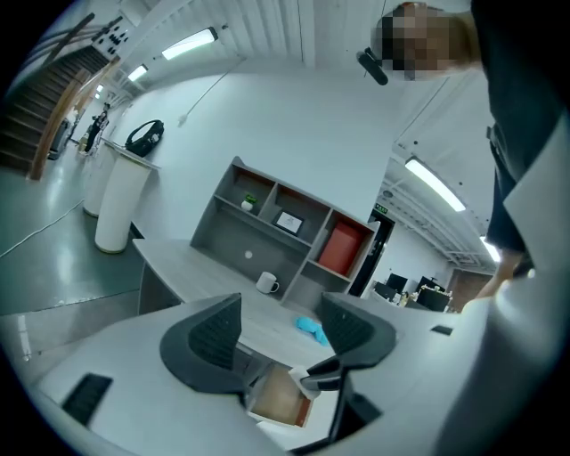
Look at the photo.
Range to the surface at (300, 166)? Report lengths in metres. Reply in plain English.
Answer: The scene depth at the surface at (300, 166) is 0.821 metres.
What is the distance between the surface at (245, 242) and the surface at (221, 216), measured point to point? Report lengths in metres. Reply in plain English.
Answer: The distance separating the surface at (245, 242) and the surface at (221, 216) is roughly 0.240 metres.
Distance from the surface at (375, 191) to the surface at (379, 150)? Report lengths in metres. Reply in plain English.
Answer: The surface at (379, 150) and the surface at (375, 191) sit about 0.347 metres from each other.
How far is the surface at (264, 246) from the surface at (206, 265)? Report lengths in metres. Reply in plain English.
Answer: The estimated distance from the surface at (206, 265) to the surface at (264, 246) is 0.345 metres.
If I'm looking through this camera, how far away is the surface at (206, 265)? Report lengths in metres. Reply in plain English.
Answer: The surface at (206, 265) is at a depth of 0.619 metres.
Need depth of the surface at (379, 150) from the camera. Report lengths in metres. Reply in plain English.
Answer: Measured from the camera, the surface at (379, 150) is 0.776 metres away.
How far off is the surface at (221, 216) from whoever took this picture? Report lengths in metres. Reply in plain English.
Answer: The surface at (221, 216) appears at a camera distance of 0.831 metres.
